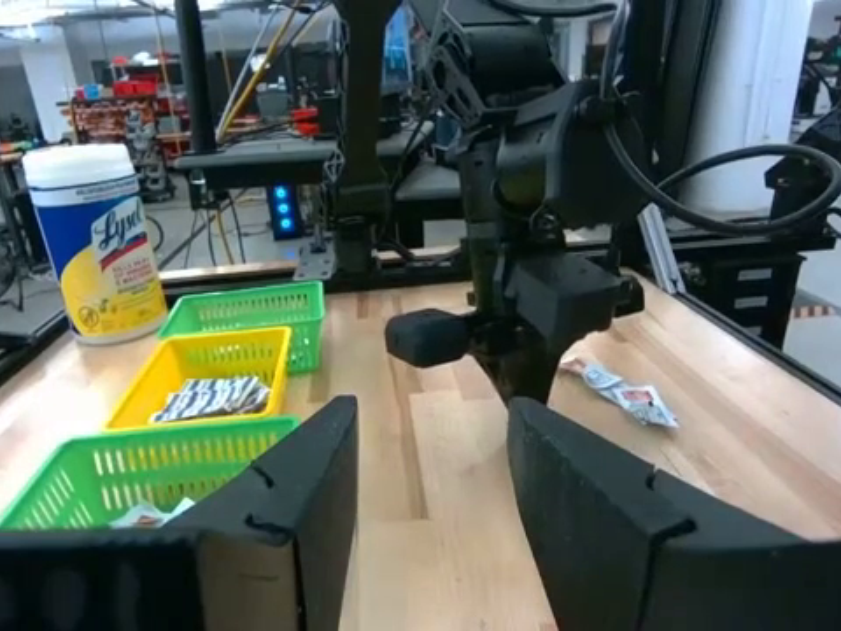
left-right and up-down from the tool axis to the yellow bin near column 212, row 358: Left by 0.168m and down by 0.154m
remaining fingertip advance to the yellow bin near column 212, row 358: 0.380m
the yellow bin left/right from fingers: Left by 0.168m
